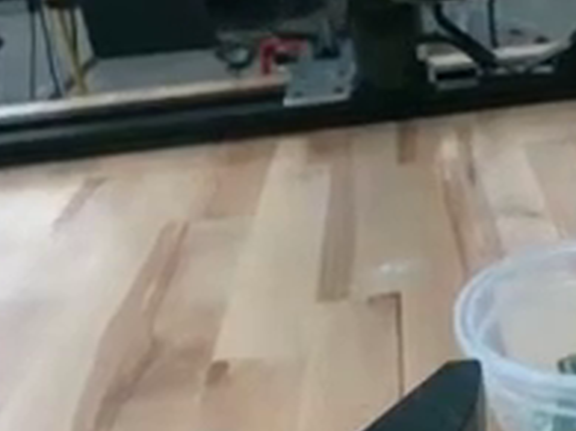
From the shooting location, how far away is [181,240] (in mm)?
596

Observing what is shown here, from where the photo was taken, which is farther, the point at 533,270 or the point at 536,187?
the point at 536,187

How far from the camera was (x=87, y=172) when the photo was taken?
73.4 cm

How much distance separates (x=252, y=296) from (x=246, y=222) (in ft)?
0.318

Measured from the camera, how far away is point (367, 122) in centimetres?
73.2

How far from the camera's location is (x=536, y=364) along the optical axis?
379mm

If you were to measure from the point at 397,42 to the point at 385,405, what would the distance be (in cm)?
36.2

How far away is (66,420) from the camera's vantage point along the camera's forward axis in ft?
1.453

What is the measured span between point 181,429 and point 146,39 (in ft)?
2.426

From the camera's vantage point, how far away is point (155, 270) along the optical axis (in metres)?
0.564

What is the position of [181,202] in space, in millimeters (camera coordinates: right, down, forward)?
(-64, -8, 650)

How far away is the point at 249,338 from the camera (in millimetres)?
476

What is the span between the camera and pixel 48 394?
467mm

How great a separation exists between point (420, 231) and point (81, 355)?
18.8cm

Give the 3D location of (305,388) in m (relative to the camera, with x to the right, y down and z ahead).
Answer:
(0.009, 0.076, 0.428)

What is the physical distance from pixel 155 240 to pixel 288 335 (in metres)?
0.157

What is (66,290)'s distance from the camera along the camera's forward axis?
561mm

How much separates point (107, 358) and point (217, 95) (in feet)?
1.132

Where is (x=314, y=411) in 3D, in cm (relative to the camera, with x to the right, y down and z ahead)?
(1.2, 8.3, 41.0)
